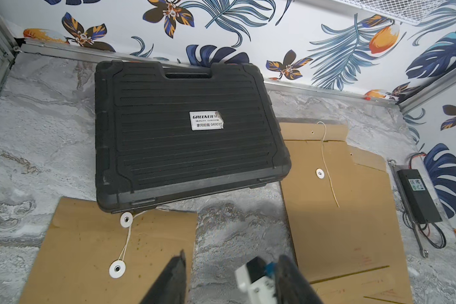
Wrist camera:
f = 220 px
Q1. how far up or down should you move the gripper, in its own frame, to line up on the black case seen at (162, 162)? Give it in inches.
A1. down by 4.1

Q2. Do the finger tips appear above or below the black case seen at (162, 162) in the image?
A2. below

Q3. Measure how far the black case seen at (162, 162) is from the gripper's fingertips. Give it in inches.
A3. 12.1

